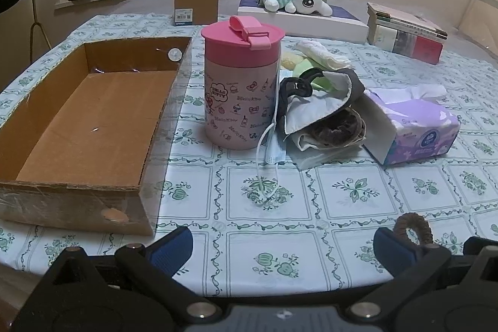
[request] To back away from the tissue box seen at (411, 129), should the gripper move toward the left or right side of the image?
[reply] Left.
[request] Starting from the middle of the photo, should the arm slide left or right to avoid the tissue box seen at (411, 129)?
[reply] Left.
